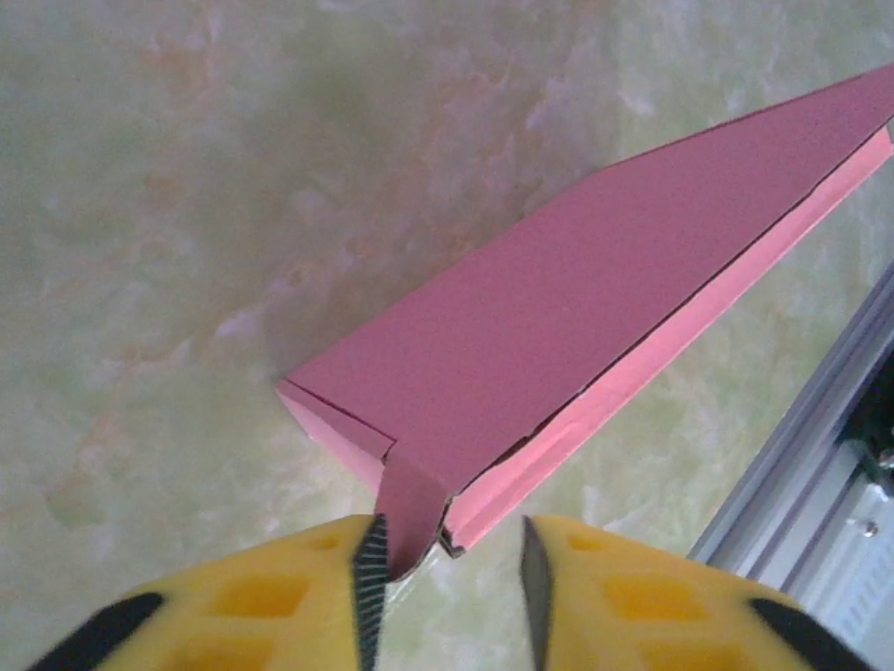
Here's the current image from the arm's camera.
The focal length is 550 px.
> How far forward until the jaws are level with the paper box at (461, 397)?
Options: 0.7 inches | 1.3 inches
1.3 inches
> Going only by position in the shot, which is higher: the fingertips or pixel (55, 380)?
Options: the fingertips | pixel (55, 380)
pixel (55, 380)
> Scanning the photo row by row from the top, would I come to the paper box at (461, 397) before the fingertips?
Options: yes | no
yes
